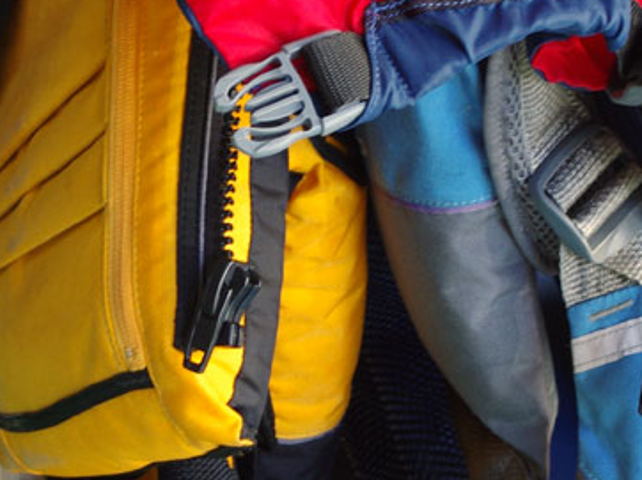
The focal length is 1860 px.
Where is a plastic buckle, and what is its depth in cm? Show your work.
Location: (281, 103)
Edges: (217, 92), (360, 117)
Size in pixels = √((360 - 217)² + (117 - 92)²) = 145 px
True size ≈ 5.2 cm
Depth = focal length · true size / size in pixels = 1860 · 5.2 / 145 = 66.7 cm
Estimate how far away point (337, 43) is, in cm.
64.9
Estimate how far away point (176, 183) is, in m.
0.717
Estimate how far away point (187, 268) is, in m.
0.717
